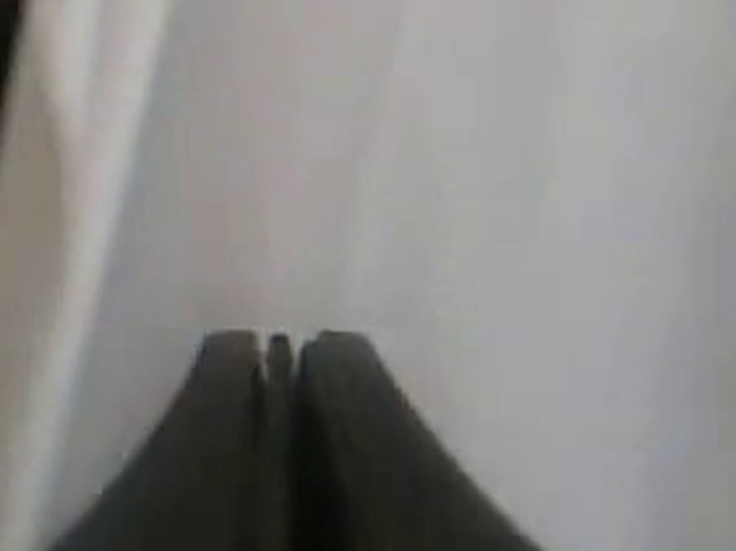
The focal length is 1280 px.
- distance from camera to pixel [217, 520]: 0.08 m
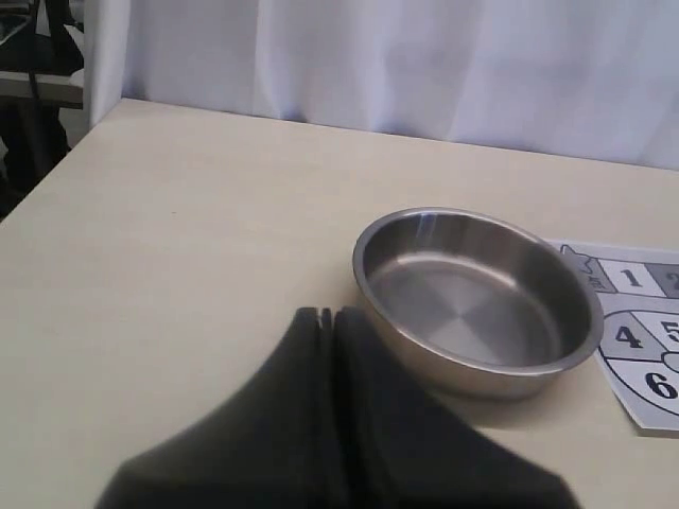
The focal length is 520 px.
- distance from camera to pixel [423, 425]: 0.07 m
